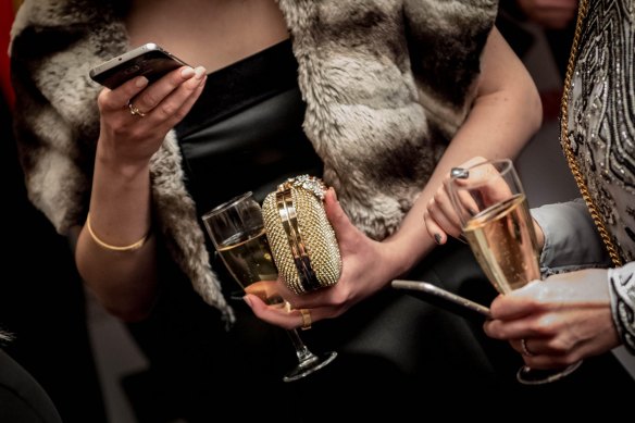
Does the champagne flute at (500, 235) stretch wider than 10 cm?

no

how long is the champagne flute at (500, 235) actually, not in the image
Round it.

18 cm

The black smartphone at (136, 65) or the gold bangle bracelet: which one is nearer the camera?

the black smartphone

What depth does the camera see the champagne flute at (500, 235) at? Round it.

86 cm

Let me know the depth of the embellished clutch purse. Round it.

96 cm

Estimate the real-world distance between the embellished clutch purse at (301, 235) and the black smartphone at (136, 65). Round it.

21 cm

